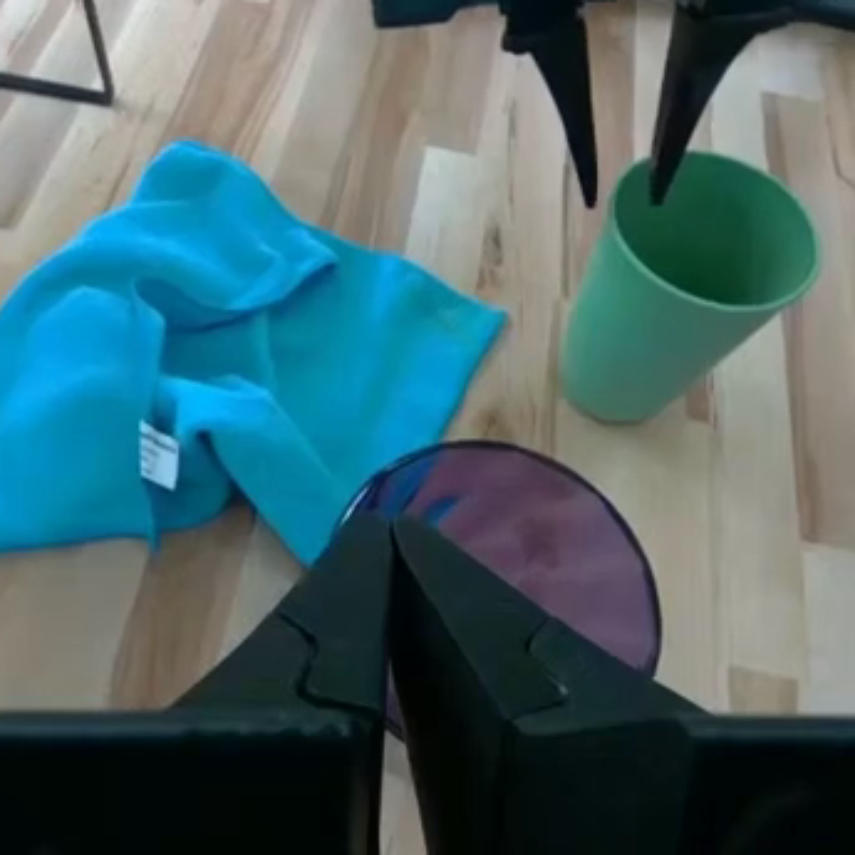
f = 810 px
How far must I translate sideways so my jaws align with the blue cloth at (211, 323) in centimetres? Best guess: 6.9 centimetres left.
how far forward along the approach axis is the blue cloth relative to the finger tips
Measure in centimetres. Still 30.5 centimetres.
